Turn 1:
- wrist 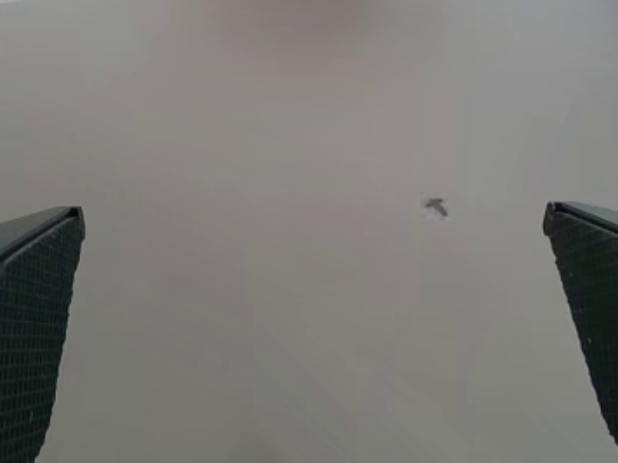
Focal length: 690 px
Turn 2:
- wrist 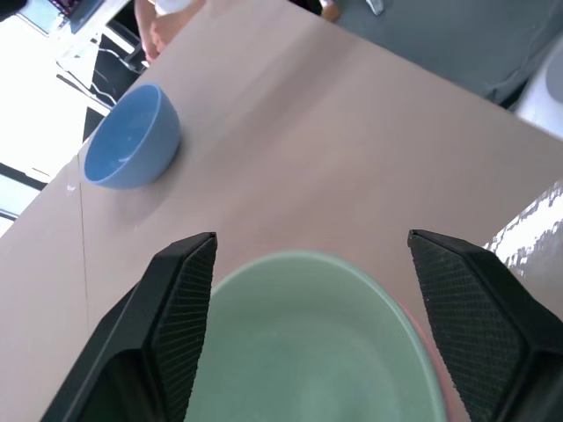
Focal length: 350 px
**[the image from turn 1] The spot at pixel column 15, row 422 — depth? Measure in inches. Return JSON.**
{"answer_in": 3.0}

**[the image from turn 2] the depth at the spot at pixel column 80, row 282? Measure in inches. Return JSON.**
{"answer_in": 16.3}

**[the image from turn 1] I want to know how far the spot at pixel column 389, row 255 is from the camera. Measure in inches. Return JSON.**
{"answer_in": 8.1}

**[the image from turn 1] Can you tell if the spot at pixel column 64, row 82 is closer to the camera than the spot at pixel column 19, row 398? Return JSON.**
{"answer": false}

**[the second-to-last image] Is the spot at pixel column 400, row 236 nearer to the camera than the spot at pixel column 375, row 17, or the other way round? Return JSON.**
{"answer": "spot at pixel column 400, row 236"}

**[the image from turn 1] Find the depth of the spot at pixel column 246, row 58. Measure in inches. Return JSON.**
{"answer_in": 10.9}

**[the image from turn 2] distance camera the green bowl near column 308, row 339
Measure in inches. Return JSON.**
{"answer_in": 7.4}

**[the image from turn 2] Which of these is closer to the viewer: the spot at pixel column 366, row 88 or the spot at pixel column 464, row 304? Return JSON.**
{"answer": "spot at pixel column 464, row 304"}

